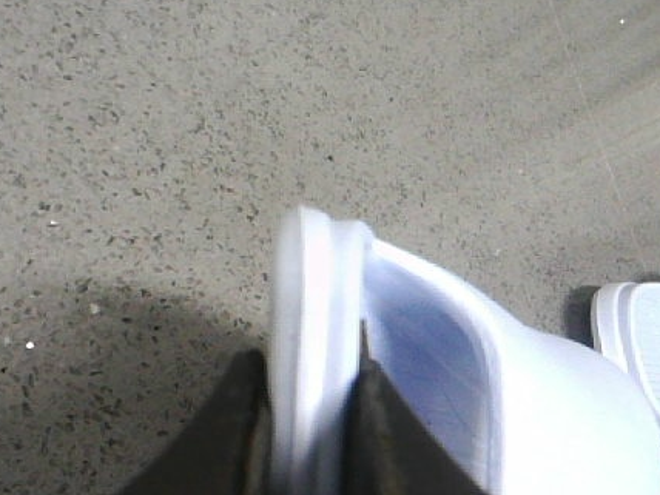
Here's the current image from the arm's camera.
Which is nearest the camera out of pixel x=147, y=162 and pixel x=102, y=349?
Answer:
Pixel x=102, y=349
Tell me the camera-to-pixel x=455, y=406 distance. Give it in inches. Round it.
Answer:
6 in
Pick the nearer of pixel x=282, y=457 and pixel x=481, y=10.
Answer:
Pixel x=282, y=457
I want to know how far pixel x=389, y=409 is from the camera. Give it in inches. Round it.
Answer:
4 in
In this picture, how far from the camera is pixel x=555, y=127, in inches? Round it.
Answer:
19 in
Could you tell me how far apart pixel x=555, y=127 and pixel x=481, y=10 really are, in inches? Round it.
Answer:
3 in
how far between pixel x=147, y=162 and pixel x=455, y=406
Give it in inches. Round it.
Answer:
5 in
